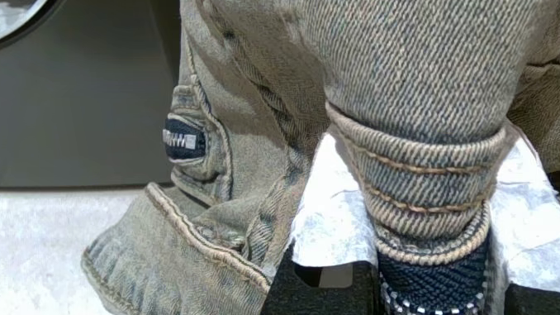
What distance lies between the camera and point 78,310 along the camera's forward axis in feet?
2.652

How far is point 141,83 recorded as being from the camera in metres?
0.729

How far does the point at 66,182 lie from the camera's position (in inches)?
35.75

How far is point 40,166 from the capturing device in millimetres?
873

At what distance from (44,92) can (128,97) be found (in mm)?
102

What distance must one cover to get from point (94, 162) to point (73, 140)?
0.053m

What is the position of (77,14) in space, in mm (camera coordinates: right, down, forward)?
(-226, -162, 645)

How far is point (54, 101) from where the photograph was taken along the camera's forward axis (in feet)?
2.492

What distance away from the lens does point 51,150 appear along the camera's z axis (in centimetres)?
84.2

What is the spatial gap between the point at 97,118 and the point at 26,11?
0.184 m

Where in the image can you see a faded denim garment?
(420, 7)

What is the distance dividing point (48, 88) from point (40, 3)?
0.139 m

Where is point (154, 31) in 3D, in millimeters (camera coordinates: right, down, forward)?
(-147, -150, 664)

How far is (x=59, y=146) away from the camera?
834 millimetres

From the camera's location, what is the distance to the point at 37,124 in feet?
2.618
